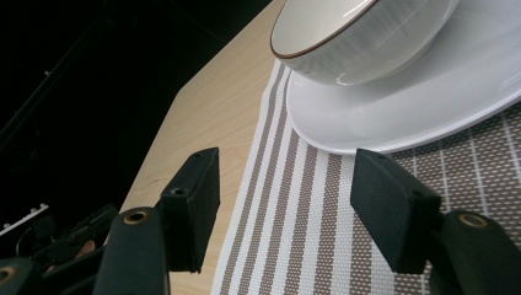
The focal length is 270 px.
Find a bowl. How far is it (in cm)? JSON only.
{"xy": [348, 42], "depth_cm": 12.7}
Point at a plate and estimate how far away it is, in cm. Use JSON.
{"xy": [383, 116], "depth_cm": 16.3}
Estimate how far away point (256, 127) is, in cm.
30.1
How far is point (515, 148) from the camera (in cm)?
11.0
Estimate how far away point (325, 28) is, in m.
0.198
